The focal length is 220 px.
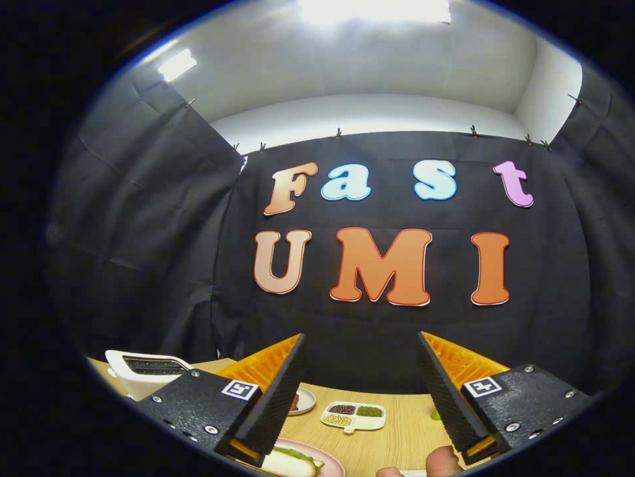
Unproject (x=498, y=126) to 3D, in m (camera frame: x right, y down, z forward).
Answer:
(1.264, -1.008, 0.978)

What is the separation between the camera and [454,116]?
114.3 centimetres

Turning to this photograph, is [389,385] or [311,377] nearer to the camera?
[389,385]

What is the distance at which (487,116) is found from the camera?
1.053 m

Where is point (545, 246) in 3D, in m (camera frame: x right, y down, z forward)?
(0.860, 0.021, 0.485)

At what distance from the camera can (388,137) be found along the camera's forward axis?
1.041 m

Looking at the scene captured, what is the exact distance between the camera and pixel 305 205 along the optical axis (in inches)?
41.76

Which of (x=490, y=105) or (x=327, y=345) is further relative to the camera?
(x=490, y=105)

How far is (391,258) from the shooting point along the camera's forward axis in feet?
2.486

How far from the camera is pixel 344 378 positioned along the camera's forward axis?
0.659 metres

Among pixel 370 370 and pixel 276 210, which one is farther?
pixel 276 210

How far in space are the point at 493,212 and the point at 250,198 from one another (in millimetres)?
1283

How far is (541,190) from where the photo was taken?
21.70 inches

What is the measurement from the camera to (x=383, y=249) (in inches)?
31.10

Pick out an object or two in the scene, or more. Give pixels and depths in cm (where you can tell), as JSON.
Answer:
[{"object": "pink plate", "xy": [329, 460]}, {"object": "table", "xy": [389, 430]}, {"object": "small plate", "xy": [303, 399], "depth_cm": 47.1}, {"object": "white toaster", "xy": [143, 370]}]

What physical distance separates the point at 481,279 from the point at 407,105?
1.622 metres

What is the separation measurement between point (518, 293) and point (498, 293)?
0.294 feet

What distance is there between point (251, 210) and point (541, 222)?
1.475 meters
